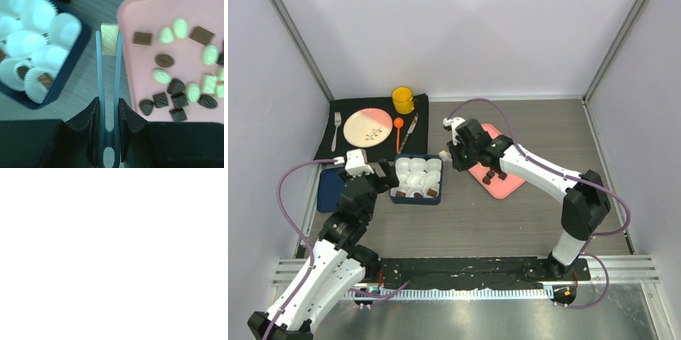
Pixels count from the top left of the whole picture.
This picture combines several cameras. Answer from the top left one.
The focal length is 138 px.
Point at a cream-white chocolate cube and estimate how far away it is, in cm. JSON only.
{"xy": [109, 34], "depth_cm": 14.9}
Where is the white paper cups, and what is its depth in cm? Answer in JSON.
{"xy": [64, 30], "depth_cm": 26.5}
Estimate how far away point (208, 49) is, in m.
0.241
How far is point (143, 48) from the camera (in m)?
0.262
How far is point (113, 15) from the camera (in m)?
0.259
